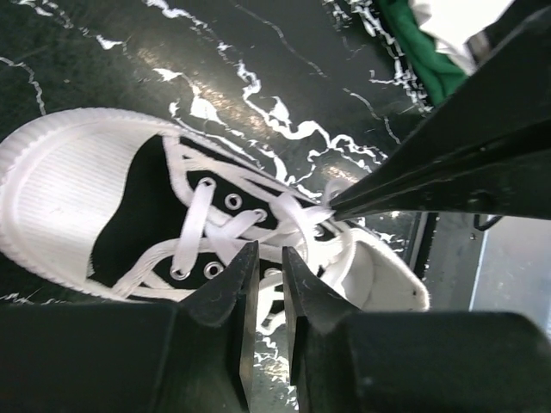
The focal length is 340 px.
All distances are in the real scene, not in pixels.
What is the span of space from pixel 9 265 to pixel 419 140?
191 millimetres

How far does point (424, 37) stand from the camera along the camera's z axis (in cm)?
32.0

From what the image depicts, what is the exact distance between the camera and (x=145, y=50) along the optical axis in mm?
193

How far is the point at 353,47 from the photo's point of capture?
0.296 metres

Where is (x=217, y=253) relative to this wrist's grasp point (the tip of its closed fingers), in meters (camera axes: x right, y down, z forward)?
(-0.026, 0.002, 0.011)

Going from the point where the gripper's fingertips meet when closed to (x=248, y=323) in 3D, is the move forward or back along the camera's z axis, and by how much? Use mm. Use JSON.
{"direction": "back", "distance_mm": 49}

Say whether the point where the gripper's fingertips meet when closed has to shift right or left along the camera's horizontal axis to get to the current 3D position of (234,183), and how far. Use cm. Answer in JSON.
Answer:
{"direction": "left", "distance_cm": 2.0}

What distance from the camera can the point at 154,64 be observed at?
0.196m

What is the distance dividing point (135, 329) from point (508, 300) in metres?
0.623

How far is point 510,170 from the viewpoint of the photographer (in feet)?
0.305

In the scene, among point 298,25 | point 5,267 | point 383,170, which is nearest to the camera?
point 383,170

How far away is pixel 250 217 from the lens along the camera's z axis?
17.3 cm

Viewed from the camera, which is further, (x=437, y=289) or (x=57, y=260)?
(x=437, y=289)

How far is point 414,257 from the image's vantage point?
37.3 cm

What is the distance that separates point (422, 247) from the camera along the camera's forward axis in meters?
0.383

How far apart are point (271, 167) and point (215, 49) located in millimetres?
87

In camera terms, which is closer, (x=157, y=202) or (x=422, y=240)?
(x=157, y=202)

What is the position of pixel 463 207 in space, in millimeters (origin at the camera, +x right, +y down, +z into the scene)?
(63, -1, 113)

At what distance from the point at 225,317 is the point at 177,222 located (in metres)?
0.104

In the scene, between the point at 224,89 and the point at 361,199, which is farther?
the point at 224,89

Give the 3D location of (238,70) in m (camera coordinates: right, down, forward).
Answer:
(-0.026, -0.096, 0.229)

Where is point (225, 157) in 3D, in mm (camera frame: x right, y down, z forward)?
(-28, -28, 183)

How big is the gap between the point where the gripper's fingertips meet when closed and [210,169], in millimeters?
56

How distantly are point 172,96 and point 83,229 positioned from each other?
0.326 ft

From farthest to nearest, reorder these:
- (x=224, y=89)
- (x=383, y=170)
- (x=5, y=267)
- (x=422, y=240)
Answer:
(x=422, y=240) > (x=224, y=89) > (x=5, y=267) > (x=383, y=170)

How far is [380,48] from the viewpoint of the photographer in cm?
31.8

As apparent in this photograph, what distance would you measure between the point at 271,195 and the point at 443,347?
0.506 ft
